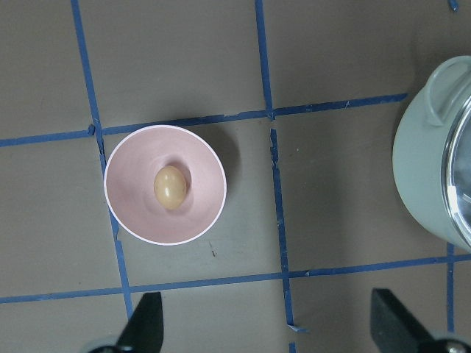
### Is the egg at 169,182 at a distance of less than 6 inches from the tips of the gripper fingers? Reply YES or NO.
NO

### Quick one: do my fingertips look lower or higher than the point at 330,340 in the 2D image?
Higher

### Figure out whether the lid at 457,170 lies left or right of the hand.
Right

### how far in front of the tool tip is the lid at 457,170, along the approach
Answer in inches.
7.6 inches

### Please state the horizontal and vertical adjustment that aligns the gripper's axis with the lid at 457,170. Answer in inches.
Right: 8.2 inches / up: 1.7 inches

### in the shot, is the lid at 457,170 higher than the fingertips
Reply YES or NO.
YES

